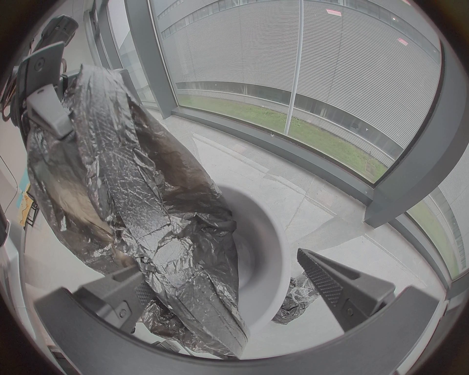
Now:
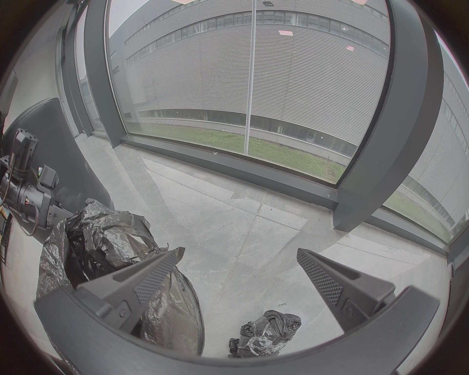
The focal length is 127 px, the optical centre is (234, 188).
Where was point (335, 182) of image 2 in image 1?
[373, 181]
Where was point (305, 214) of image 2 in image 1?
[344, 203]
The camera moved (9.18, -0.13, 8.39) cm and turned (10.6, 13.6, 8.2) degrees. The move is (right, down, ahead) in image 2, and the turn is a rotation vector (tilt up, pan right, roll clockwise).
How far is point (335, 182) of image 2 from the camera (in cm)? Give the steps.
Same point in image 1: (373, 181)
Lens distortion: too large to triangulate
Estimated depth ≈ 40.4 cm
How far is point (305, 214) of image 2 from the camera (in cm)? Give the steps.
Same point in image 1: (344, 203)
Lens distortion: too large to triangulate
Estimated depth ≈ 38.7 cm
